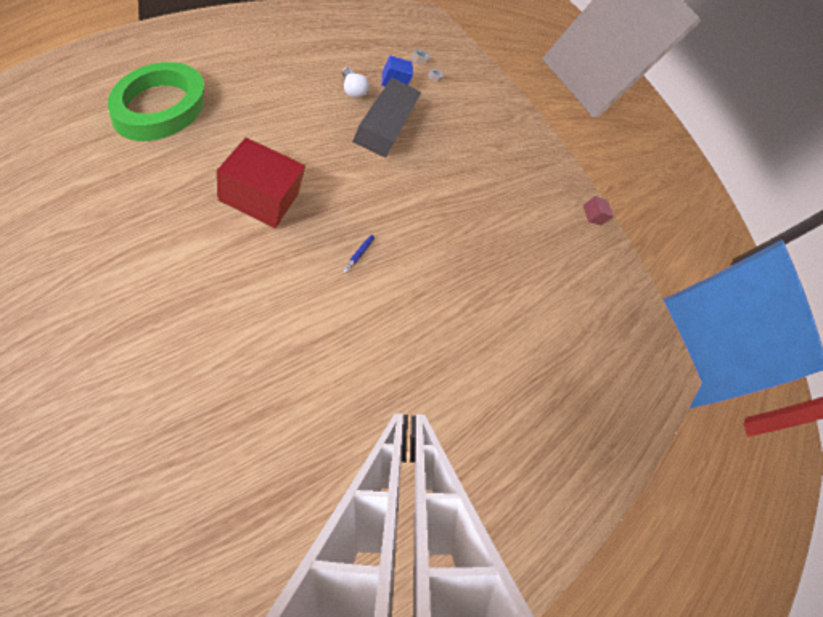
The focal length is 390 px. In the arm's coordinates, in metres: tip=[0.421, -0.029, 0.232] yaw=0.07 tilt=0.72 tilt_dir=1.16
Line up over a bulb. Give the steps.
Bulb: at (354, 84)
Going straight down, the gripper lands at: (323, 439)
Offset right in the image ~ -0.025 m (as if seen from straight overhead; perspective puts the point's pixel right of the landing spot)
Offset up in the image ~ 0.387 m
Image right, in the arm's axes = (cos(yaw), sin(yaw)) = (cos(0.07), sin(0.07)) = (0.998, 0.070)
Image up, in the arm's axes = (-sin(yaw), cos(yaw)) = (-0.070, 0.998)
Move = offset right * image right + offset up * image up = -0.025 * (0.998, 0.070) + 0.387 * (-0.070, 0.998) = (-0.052, 0.384) m
New position = tip + move = (0.421, -0.029) + (-0.052, 0.384) = (0.369, 0.355) m
Length of the move = sqrt((-0.052)**2 + 0.384**2) = 0.388 m
Lined up before the move (within 0.02 m)? 0.388 >= 0.02, so no
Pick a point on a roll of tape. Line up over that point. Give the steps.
Roll of tape: at (161, 121)
Going straight down, the gripper lands at: (323, 439)
Offset right in the image ~ -0.211 m
Offset up in the image ~ 0.261 m
Image right, in the arm's axes = (cos(yaw), sin(yaw)) = (cos(0.07), sin(0.07)) = (0.998, 0.070)
Image up, in the arm's axes = (-sin(yaw), cos(yaw)) = (-0.070, 0.998)
Move = offset right * image right + offset up * image up = -0.211 * (0.998, 0.070) + 0.261 * (-0.070, 0.998) = (-0.229, 0.246) m
New position = tip + move = (0.421, -0.029) + (-0.229, 0.246) = (0.192, 0.217) m
Length of the move = sqrt((-0.229)**2 + 0.246**2) = 0.336 m
Lined up before the move (within 0.02 m)? 0.336 >= 0.02, so no
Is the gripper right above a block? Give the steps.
Block: at (259, 182)
Going straight down, the gripper lands at: (323, 439)
Offset right in the image ~ -0.087 m
Offset up in the image ~ 0.192 m
Image right, in the arm's axes = (cos(yaw), sin(yaw)) = (cos(0.07), sin(0.07)) = (0.998, 0.070)
Image up, in the arm's axes = (-sin(yaw), cos(yaw)) = (-0.070, 0.998)
Move = offset right * image right + offset up * image up = -0.087 * (0.998, 0.070) + 0.192 * (-0.070, 0.998) = (-0.100, 0.186) m
New position = tip + move = (0.421, -0.029) + (-0.100, 0.186) = (0.321, 0.157) m
Length of the move = sqrt((-0.100)**2 + 0.186**2) = 0.211 m
Lined up (within 0.02 m)? 0.211 >= 0.02, so no
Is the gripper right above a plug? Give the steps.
Plug: at (359, 253)
Going straight down, the gripper lands at: (323, 439)
Offset right in the image ~ 0.014 m
Offset up in the image ~ 0.166 m
Image right, in the arm's axes = (cos(yaw), sin(yaw)) = (cos(0.07), sin(0.07)) = (0.998, 0.070)
Image up, in the arm's axes = (-sin(yaw), cos(yaw)) = (-0.070, 0.998)
Move = offset right * image right + offset up * image up = 0.014 * (0.998, 0.070) + 0.166 * (-0.070, 0.998) = (0.002, 0.167) m
New position = tip + move = (0.421, -0.029) + (0.002, 0.167) = (0.423, 0.138) m
Length of the move = sqrt(0.002**2 + 0.167**2) = 0.167 m
Lined up (within 0.02 m)? 0.167 >= 0.02, so no
